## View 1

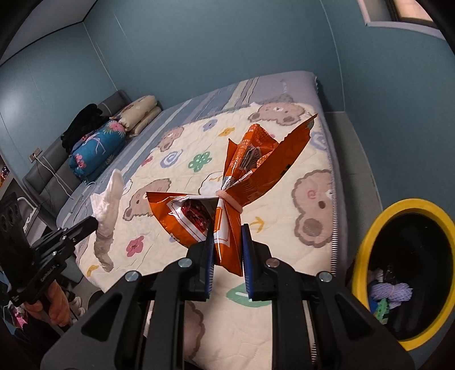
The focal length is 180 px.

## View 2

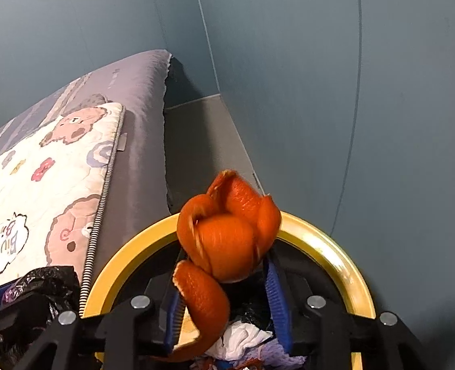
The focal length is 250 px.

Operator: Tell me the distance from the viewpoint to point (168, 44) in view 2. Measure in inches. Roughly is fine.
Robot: The camera is 55 inches from point (168, 44) in view 2.
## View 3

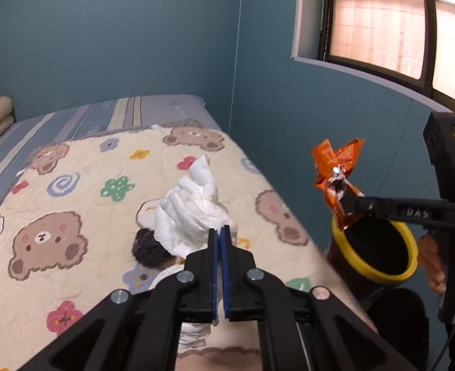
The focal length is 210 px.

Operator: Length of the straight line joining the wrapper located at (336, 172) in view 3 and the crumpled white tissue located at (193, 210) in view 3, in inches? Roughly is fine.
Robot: It comes to 7 inches.
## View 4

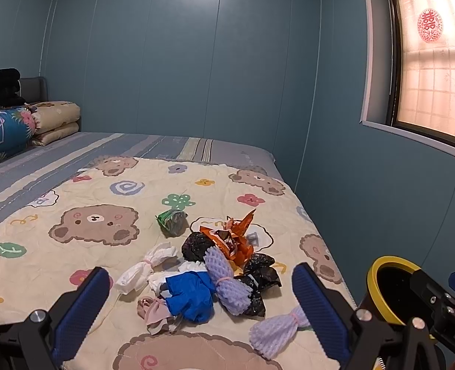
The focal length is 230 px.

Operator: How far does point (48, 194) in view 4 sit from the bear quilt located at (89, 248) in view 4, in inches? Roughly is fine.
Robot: I get 13 inches.
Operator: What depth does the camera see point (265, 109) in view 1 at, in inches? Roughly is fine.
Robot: It's roughly 26 inches from the lens.
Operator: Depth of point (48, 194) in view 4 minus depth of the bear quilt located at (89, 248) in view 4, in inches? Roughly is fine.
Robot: Something like 6 inches.
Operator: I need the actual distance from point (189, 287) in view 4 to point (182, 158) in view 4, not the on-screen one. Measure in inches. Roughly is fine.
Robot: 40 inches
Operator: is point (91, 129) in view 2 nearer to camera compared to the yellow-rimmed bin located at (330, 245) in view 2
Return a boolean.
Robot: false
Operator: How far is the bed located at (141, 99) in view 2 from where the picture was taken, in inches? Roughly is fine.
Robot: I'd say 31 inches.
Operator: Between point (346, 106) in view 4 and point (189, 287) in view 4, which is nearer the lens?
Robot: Point (189, 287) in view 4 is nearer.
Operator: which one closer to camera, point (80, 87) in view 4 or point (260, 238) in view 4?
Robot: Point (260, 238) in view 4 is closer.
